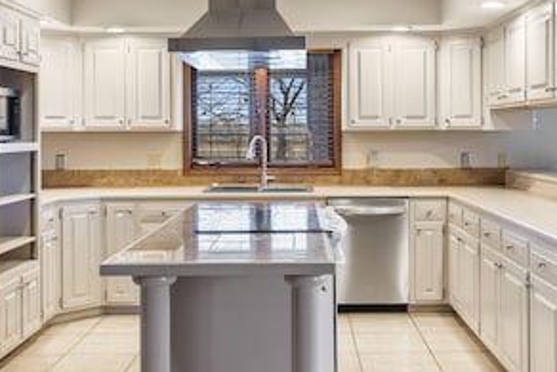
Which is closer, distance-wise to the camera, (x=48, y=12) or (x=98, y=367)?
(x=98, y=367)

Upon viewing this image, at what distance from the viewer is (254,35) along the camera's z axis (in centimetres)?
343

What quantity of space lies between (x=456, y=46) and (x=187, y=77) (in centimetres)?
219

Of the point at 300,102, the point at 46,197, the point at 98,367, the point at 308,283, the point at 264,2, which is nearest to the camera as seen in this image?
the point at 308,283

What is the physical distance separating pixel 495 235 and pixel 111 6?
3516 mm

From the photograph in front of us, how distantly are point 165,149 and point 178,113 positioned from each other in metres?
0.40

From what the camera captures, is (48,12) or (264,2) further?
(48,12)

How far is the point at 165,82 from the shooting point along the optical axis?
5.71 metres

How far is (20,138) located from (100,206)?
90 centimetres

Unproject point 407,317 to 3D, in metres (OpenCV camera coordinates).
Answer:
(0.93, 0.94, 5.30)

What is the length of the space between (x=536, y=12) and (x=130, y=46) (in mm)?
3064

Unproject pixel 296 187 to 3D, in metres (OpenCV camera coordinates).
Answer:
(0.14, 0.01, 5.53)

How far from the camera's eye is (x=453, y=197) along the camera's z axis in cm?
512

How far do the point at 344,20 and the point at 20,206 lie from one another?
2.80m

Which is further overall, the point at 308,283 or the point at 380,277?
the point at 380,277

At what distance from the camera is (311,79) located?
5.97 meters

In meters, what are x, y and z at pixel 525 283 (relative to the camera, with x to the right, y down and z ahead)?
(1.17, 0.45, 3.44)

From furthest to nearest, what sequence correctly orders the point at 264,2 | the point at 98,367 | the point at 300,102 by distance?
the point at 300,102, the point at 98,367, the point at 264,2

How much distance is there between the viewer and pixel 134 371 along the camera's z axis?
165 inches

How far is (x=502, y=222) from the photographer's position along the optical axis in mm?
3881

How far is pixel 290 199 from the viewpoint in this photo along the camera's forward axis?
5.32 meters

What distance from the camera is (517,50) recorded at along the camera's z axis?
479 centimetres

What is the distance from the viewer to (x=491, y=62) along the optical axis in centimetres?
543
